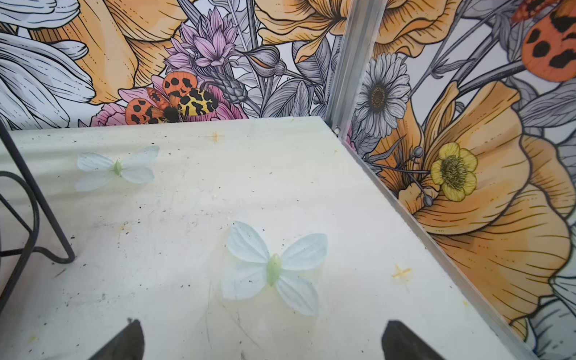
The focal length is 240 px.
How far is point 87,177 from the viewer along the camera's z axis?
0.278 metres

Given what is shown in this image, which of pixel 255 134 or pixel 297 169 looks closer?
pixel 297 169

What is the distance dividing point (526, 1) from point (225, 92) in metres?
0.363

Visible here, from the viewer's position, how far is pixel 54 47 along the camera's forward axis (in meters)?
0.309

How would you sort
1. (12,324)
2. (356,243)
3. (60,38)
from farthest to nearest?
(60,38) → (356,243) → (12,324)

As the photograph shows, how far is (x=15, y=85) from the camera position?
1.028 feet

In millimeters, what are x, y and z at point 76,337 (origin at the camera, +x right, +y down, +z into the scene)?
(-153, 106, 155)

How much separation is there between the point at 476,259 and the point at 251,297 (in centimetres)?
26.4

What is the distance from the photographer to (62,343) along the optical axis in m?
0.150

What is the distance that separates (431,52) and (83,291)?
441 millimetres

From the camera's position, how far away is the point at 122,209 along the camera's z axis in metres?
0.248

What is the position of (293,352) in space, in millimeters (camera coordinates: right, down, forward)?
(4, 120, 174)

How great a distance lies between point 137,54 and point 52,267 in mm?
290

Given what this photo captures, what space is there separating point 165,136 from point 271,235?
0.241 metres

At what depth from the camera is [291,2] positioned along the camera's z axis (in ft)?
1.261

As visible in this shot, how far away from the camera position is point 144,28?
334 millimetres

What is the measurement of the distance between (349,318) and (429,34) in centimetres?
32.9

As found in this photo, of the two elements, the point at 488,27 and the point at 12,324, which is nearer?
the point at 12,324

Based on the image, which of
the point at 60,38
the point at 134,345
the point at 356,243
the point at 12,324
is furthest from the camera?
the point at 60,38

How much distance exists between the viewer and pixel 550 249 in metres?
0.238

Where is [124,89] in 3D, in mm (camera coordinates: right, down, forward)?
(-256, -131, 366)

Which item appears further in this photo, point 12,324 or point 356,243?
point 356,243

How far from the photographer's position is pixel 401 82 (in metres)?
0.379
